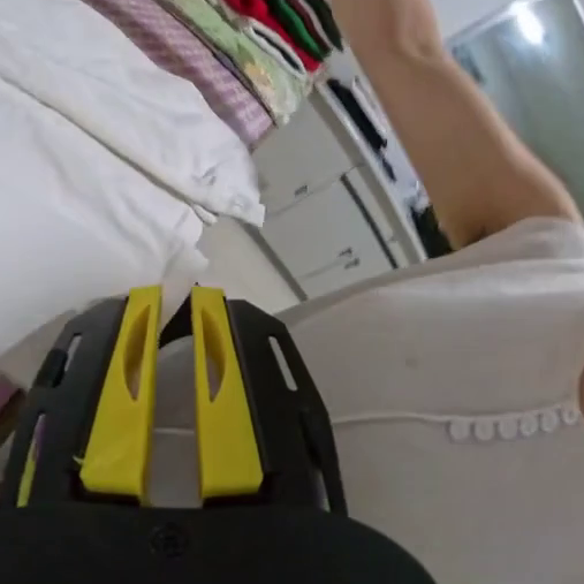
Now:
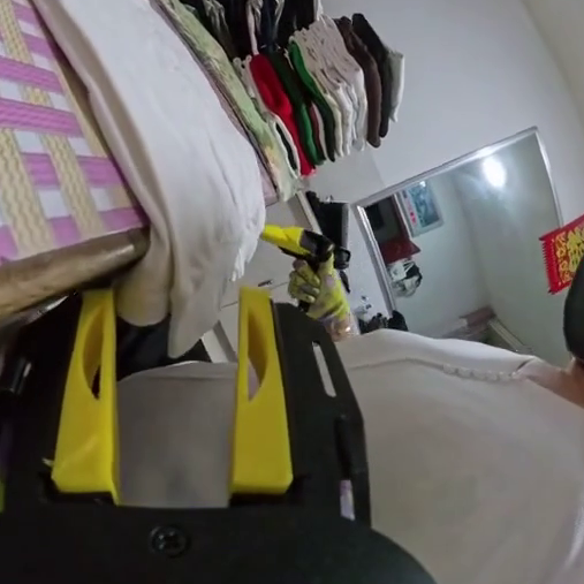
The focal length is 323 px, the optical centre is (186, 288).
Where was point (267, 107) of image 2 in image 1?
[237, 12]
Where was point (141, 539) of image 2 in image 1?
on the gripper
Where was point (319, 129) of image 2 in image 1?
[311, 18]
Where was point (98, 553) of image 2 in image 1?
on the gripper
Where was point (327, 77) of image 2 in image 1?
out of view
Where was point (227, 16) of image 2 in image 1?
out of view
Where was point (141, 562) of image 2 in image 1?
on the gripper
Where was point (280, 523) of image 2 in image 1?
on the gripper
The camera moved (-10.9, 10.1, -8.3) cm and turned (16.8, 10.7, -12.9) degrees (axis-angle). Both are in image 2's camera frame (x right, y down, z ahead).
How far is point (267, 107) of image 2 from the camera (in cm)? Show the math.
In image 1: (237, 12)
Lens distortion: too large to triangulate
Estimated depth ≈ 69.8 cm
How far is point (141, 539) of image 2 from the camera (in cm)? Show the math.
In image 1: it moves with the camera, so can't triangulate
Estimated depth ≈ 4.6 cm
